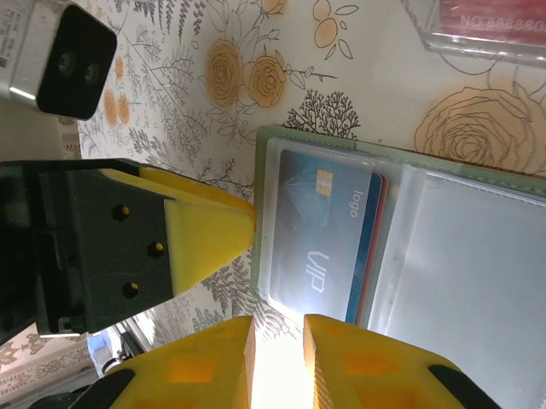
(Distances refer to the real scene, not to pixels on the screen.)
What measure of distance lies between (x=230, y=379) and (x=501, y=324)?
0.093 meters

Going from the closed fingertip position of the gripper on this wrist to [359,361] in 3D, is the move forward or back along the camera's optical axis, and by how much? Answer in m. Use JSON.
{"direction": "back", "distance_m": 0.022}

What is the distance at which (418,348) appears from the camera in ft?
0.228

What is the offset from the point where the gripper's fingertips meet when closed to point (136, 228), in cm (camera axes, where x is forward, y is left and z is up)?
(2.2, 5.0, 2.7)

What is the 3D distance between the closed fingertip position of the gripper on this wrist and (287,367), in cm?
13.3

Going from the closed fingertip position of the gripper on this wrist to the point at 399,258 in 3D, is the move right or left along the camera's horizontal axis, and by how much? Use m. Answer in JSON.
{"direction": "right", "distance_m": 0.047}

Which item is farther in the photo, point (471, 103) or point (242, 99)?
point (242, 99)

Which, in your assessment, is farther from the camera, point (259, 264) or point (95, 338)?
point (95, 338)

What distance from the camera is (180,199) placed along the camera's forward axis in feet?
0.393

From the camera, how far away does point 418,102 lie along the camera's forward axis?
0.394ft

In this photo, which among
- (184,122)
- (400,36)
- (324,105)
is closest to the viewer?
(400,36)

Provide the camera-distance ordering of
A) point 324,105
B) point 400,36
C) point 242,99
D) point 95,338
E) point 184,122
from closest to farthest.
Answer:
point 400,36, point 324,105, point 242,99, point 184,122, point 95,338

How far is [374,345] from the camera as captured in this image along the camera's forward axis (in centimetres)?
7.1

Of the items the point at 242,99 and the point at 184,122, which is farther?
the point at 184,122

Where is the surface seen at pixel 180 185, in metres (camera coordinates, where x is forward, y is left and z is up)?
(0.162, 0.046, 0.009)

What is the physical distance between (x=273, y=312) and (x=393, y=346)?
5.74 inches

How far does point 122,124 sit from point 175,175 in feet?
0.693

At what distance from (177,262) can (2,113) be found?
9.7cm

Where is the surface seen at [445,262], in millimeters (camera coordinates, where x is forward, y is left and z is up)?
(116, -60, -20)

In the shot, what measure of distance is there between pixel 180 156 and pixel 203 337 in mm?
205

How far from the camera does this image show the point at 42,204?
12.0 cm

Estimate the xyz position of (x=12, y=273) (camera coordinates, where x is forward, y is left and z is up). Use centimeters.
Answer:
(11.3, 9.1, -2.4)

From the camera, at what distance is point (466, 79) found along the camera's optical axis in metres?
0.108

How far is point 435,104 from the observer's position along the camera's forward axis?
116mm

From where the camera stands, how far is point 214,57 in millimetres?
205

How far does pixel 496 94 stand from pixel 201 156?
0.595 ft

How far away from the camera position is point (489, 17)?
0.290ft
